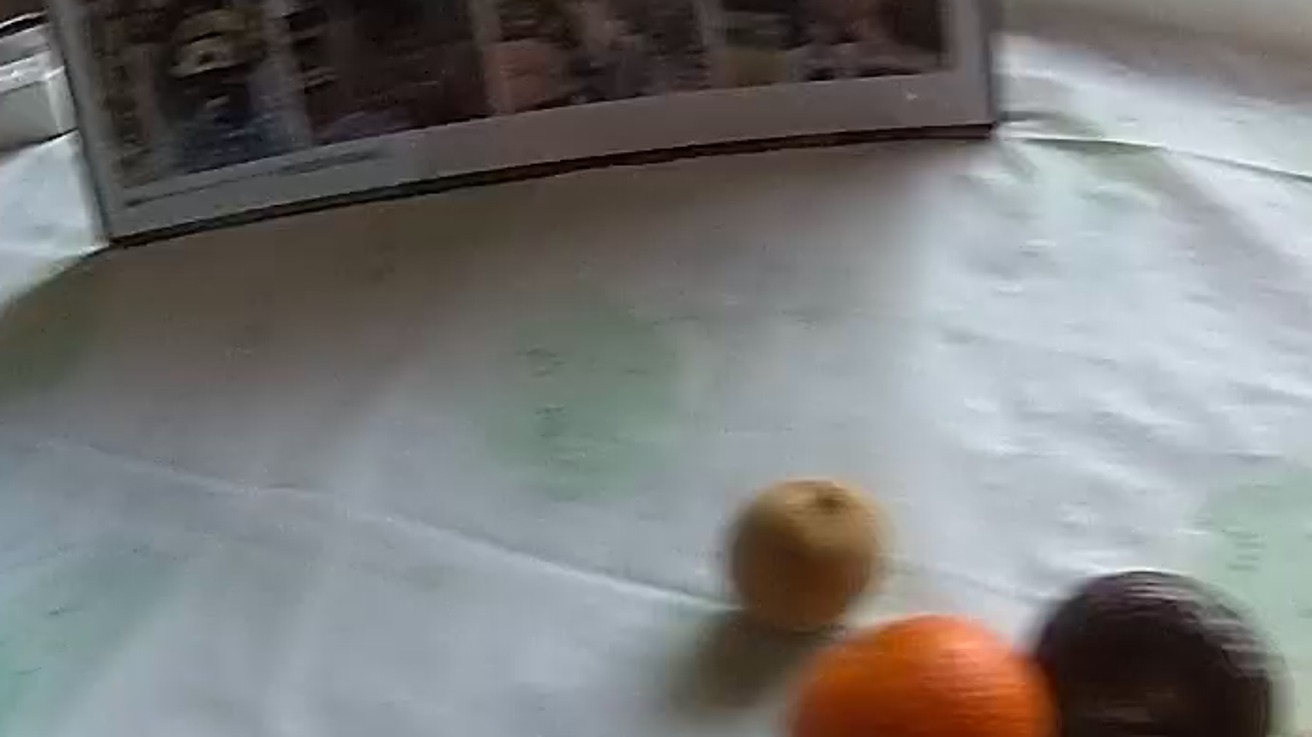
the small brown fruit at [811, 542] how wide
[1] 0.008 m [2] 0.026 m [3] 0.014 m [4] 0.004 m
2

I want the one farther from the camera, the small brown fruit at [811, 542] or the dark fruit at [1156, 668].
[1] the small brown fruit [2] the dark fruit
1

